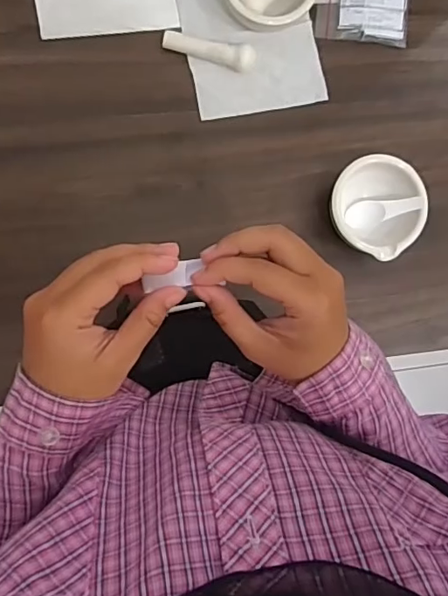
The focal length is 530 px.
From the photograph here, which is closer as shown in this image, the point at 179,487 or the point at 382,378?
the point at 179,487

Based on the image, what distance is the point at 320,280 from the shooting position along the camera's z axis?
280mm

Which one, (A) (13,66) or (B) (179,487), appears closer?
(B) (179,487)

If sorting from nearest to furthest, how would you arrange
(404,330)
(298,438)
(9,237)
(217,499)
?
(217,499)
(298,438)
(9,237)
(404,330)

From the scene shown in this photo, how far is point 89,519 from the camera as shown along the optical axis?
26.6cm

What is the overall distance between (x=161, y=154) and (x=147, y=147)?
0.017 metres

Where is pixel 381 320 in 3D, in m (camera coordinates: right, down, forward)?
(0.176, 0.025, 0.585)

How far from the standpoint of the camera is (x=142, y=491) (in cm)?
28.2

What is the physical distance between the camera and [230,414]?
13.69 inches

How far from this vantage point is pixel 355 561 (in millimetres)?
232

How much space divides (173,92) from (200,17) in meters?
0.082

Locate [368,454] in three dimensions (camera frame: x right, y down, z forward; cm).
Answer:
(8.0, 8.6, 28.6)

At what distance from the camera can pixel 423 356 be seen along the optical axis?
4.709ft

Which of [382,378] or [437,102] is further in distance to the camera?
[437,102]

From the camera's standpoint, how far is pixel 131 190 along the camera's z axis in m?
0.551

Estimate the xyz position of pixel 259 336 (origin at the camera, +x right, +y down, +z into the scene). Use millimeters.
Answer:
(20, 21, 291)

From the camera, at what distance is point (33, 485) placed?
28.8 centimetres

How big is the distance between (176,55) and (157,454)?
0.426 m

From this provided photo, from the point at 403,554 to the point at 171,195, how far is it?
16.40 inches

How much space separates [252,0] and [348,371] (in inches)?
16.55

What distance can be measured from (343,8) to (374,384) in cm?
45.0

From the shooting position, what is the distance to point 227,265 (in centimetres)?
28.0

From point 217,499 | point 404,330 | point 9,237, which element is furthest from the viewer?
point 404,330
